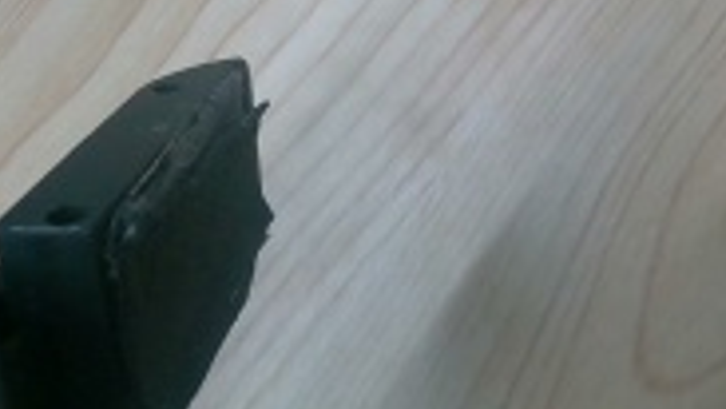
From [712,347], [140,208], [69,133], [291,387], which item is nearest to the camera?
[140,208]

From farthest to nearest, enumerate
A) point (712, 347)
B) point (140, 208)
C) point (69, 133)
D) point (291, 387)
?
point (69, 133)
point (291, 387)
point (712, 347)
point (140, 208)

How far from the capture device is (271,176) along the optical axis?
0.477ft

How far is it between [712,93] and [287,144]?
0.225ft

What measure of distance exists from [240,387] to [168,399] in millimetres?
59

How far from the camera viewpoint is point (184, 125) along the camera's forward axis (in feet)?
0.290

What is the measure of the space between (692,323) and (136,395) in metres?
0.075

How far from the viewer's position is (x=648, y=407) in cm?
11.6

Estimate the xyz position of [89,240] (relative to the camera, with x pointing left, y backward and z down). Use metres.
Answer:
(0.021, -0.071, 0.003)

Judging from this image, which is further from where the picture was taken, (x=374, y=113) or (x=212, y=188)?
(x=374, y=113)

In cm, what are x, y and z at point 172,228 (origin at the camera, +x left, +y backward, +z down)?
(1.7, -8.3, 0.2)

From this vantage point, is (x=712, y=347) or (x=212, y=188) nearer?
(x=212, y=188)

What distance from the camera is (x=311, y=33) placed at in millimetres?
148

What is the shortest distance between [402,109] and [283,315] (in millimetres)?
37

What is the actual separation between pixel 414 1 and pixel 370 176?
0.100 ft

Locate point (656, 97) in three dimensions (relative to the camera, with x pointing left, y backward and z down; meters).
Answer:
(-0.044, -0.123, -0.016)

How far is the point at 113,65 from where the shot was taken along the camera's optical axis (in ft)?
0.533

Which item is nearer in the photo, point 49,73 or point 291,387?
point 291,387

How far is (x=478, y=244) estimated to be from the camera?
13.0 centimetres

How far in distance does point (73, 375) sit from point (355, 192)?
0.069 meters

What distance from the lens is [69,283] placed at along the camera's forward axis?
73mm

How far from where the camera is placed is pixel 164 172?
0.270 ft

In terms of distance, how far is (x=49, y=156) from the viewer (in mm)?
163
